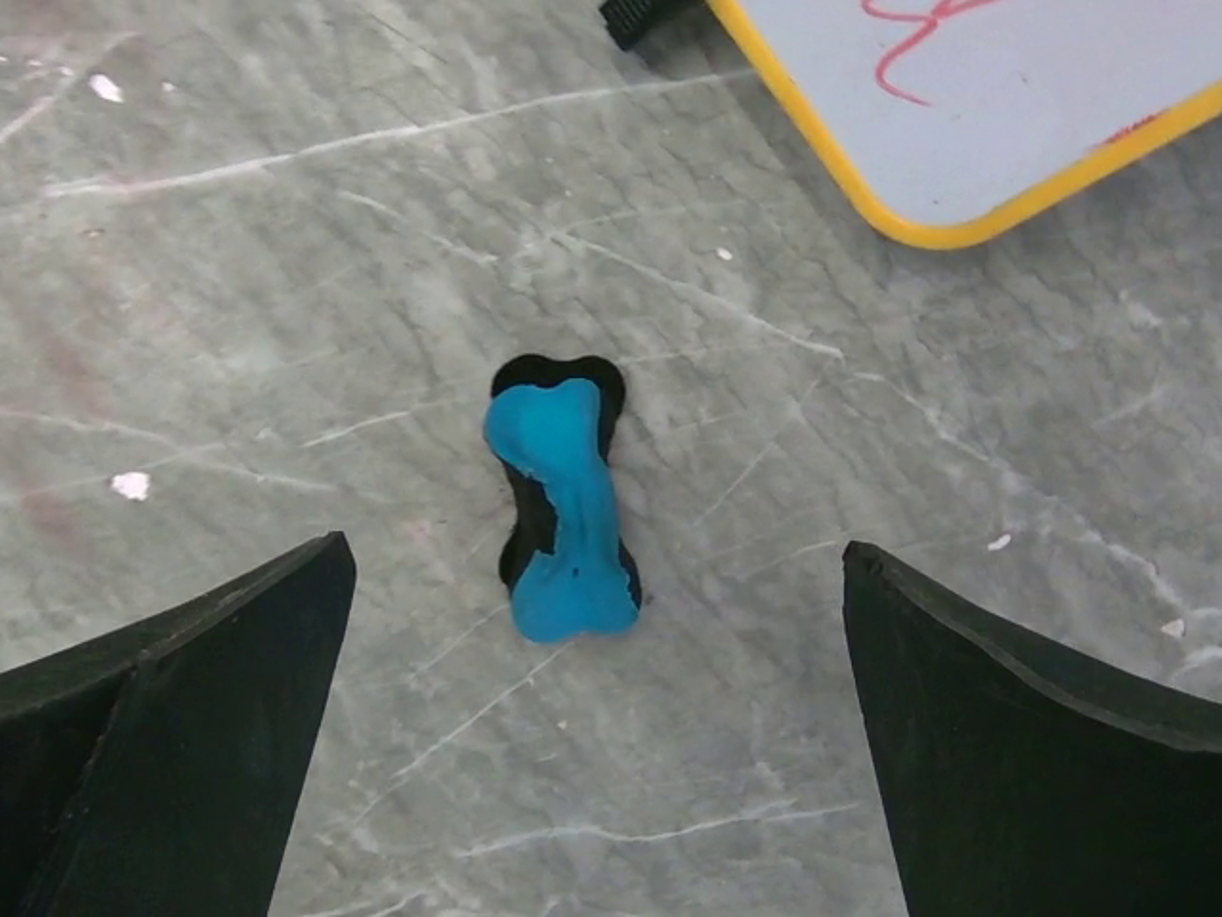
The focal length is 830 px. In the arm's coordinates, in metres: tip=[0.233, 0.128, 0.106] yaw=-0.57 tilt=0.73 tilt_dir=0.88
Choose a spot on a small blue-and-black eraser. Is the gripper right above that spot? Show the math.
Small blue-and-black eraser: pixel (564, 507)
Spot straight below the gripper: (575, 484)
Error right in the picture ≈ -0.002 m
Error up in the picture ≈ -0.006 m
Picture right, in the arm's axes = (cos(yaw), sin(yaw)) = (cos(-0.57), sin(-0.57)) = (0.842, -0.540)
Picture up, in the arm's axes = (-sin(yaw), cos(yaw)) = (0.540, 0.842)
Move = error right · picture right + error up · picture up = -0.002 · (0.842, -0.540) + (-0.006) · (0.540, 0.842) = (-0.005, -0.004) m
New position = tip + move = (0.233, 0.128) + (-0.005, -0.004) = (0.228, 0.124) m
Length of the move = √((-0.005)² + (-0.004)²) = 0.006 m
Lined up (within 0.02 m)? 0.006 < 0.02, so yes
